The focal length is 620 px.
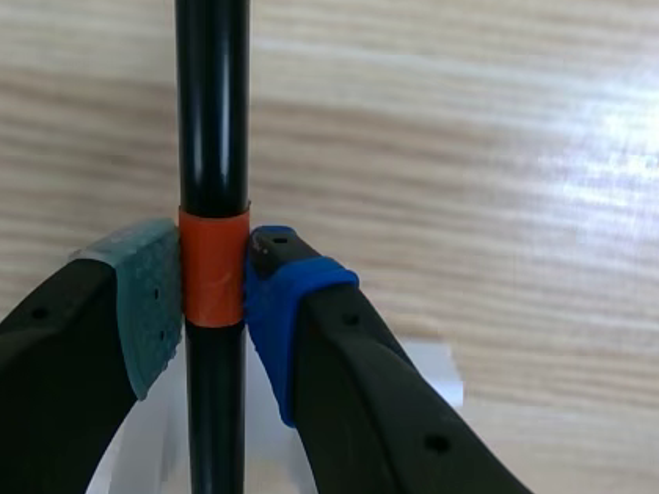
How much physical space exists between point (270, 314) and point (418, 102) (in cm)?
7.6

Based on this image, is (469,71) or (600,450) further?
(600,450)

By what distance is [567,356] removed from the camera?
195 mm

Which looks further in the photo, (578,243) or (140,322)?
(578,243)

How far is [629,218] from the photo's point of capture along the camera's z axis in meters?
0.174

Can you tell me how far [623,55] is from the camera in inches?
5.98

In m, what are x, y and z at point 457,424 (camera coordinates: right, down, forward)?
(0.014, 0.019, 0.069)

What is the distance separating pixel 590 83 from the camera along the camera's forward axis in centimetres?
15.4

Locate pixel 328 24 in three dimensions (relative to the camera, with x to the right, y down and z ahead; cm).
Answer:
(0.0, -5.1, 14.0)

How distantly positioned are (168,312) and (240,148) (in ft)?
0.107

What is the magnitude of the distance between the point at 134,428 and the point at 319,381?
0.278 ft

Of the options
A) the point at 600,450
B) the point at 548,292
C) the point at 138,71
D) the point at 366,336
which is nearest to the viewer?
the point at 366,336

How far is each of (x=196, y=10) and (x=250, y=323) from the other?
0.055 m

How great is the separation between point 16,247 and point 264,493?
0.118m

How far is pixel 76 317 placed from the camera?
0.082 meters

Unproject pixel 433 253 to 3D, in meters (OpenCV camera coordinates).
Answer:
(0.028, 0.002, 0.173)

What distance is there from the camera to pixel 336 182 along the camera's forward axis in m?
0.159

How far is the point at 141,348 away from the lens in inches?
3.97

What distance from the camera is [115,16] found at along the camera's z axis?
134 millimetres

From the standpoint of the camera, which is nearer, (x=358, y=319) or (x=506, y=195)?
(x=358, y=319)

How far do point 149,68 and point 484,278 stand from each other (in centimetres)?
10.7

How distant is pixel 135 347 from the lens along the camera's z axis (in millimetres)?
99

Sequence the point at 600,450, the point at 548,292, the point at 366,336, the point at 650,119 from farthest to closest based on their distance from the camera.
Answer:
the point at 600,450 → the point at 548,292 → the point at 650,119 → the point at 366,336
